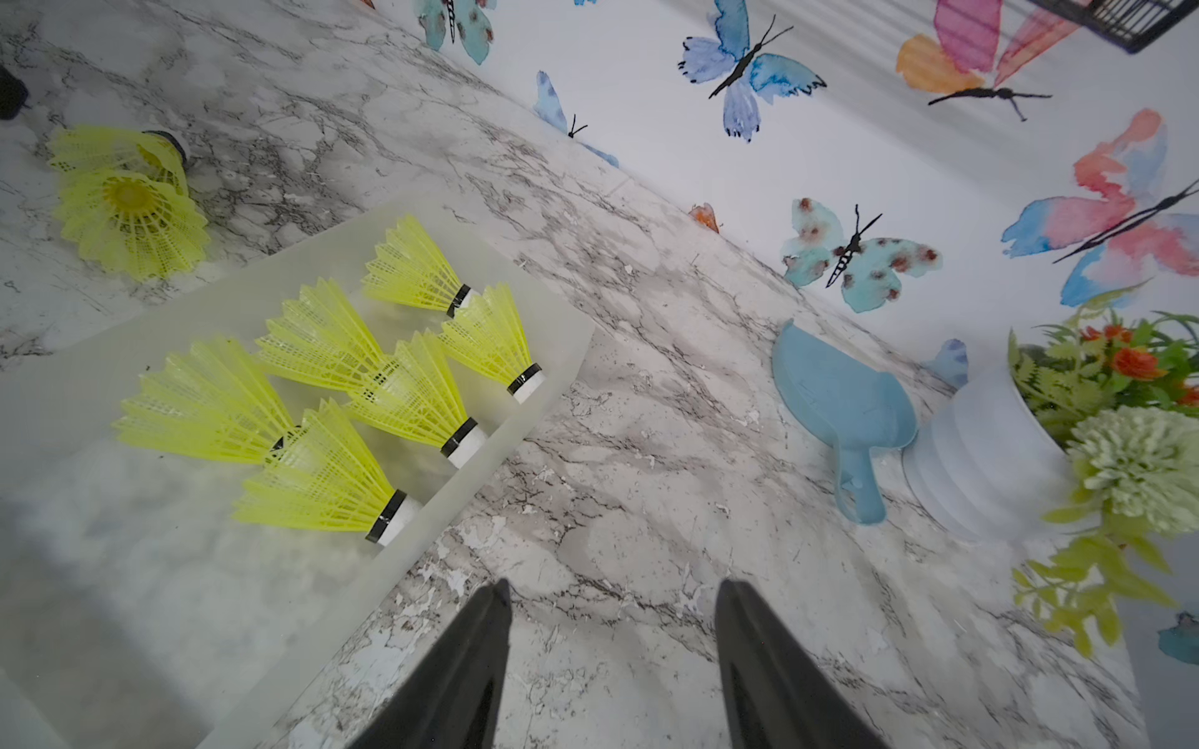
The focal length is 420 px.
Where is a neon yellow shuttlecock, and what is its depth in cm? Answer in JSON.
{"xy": [414, 279], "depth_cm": 28.0}
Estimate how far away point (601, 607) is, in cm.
24.4
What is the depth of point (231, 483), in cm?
22.3
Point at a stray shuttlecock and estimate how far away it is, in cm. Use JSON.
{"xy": [322, 349], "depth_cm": 22.3}
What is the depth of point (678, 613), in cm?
25.4
